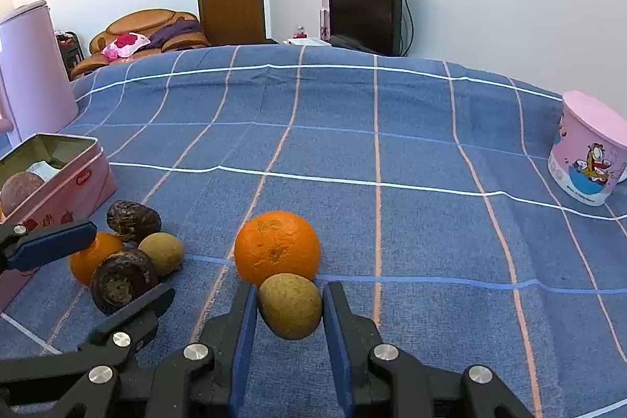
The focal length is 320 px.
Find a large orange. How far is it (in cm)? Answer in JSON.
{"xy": [272, 243], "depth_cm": 15.4}
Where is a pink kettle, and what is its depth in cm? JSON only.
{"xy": [37, 105], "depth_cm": 35.0}
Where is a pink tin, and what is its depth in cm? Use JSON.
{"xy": [83, 182], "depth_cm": 21.7}
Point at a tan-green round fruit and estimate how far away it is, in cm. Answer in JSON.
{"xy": [289, 304], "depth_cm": 11.3}
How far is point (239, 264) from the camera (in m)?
0.162
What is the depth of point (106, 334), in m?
0.098
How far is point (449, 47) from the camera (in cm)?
116.2
